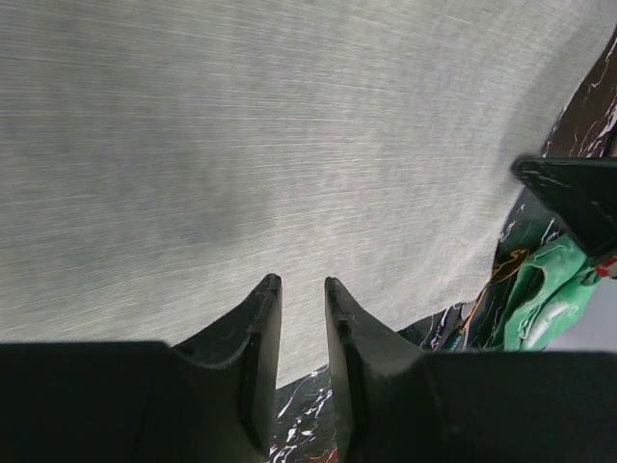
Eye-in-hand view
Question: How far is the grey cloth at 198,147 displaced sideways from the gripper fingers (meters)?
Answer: left by 0.039m

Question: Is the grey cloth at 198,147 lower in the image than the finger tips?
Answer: no

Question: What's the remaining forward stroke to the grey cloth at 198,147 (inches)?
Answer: 1.2in

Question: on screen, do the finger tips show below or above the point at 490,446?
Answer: above

